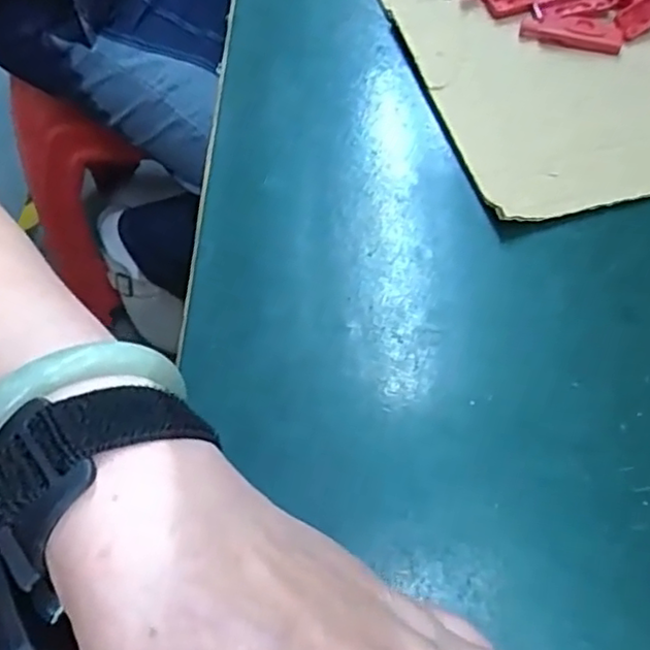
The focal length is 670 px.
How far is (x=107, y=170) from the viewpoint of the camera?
2.647ft

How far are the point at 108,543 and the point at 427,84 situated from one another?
0.29m

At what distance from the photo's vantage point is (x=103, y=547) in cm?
16.5

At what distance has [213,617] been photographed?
0.523 feet

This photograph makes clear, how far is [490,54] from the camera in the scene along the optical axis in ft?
1.24

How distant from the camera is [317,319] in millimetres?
295

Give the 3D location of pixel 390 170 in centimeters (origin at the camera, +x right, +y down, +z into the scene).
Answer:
(3.4, -7.9, 33.9)

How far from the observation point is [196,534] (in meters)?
0.17

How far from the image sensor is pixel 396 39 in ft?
1.27

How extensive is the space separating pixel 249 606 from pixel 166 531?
0.090ft

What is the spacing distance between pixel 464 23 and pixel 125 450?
13.01 inches

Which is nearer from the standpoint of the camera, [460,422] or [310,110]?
[460,422]

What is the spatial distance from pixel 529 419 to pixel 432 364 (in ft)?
0.15

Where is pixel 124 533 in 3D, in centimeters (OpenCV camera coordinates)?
(-5.0, 5.2, 16.8)

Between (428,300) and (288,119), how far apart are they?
13.6 cm

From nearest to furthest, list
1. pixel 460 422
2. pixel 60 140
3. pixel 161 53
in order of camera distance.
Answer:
pixel 460 422 → pixel 161 53 → pixel 60 140

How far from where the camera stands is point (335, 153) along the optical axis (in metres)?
0.34

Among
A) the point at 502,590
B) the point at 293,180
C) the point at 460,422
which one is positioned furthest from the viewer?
the point at 293,180

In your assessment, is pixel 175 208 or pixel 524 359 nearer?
pixel 524 359

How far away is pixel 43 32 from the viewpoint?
644 mm

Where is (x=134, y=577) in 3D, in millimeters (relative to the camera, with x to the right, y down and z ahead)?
(-46, 60, 162)

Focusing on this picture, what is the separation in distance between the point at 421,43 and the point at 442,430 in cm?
22.3

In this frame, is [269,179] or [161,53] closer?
[269,179]
